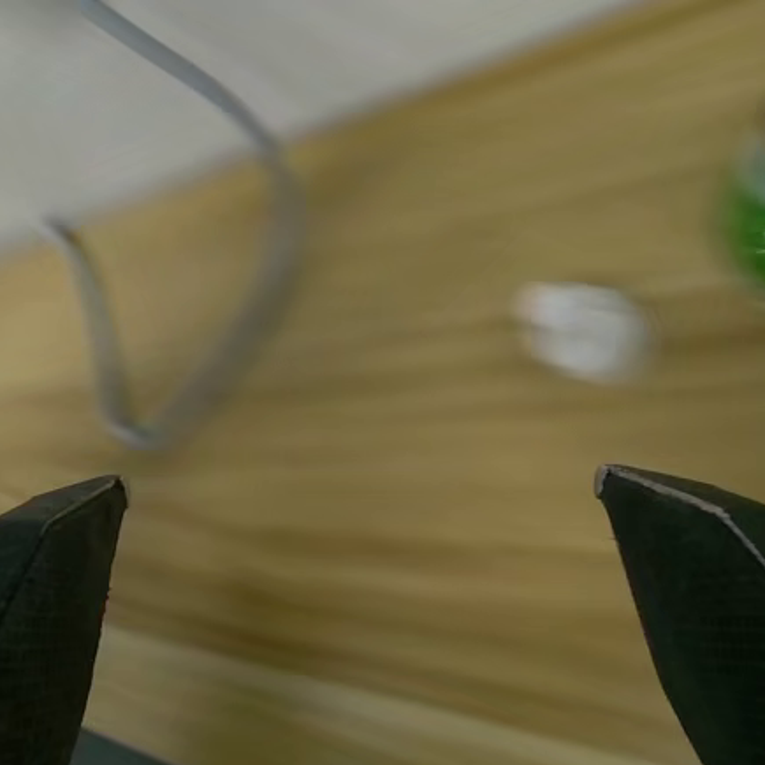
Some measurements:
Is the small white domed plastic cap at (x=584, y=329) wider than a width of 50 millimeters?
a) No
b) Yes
a

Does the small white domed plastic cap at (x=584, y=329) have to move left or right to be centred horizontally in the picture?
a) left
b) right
a

